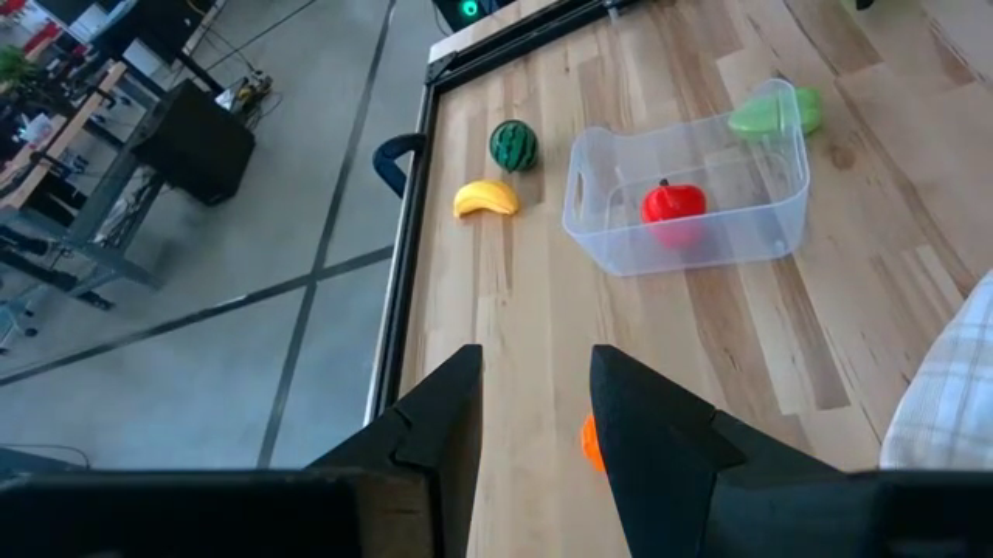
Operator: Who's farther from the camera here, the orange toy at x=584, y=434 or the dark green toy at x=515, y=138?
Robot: dark green toy
